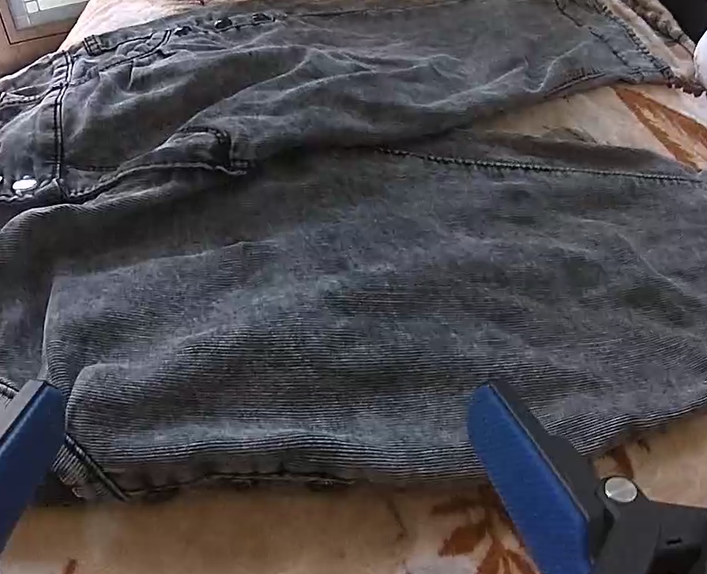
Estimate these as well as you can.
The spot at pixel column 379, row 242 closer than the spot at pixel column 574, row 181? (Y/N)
Y

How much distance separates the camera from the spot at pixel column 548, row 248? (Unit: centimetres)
23.9 centimetres

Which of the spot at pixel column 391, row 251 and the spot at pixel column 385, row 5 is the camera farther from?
The spot at pixel column 385, row 5

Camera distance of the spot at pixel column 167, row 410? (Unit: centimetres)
15.3 centimetres

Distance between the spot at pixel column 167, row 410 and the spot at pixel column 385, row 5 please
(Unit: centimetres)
39.5 centimetres

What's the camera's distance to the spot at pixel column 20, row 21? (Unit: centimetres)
96.8 centimetres

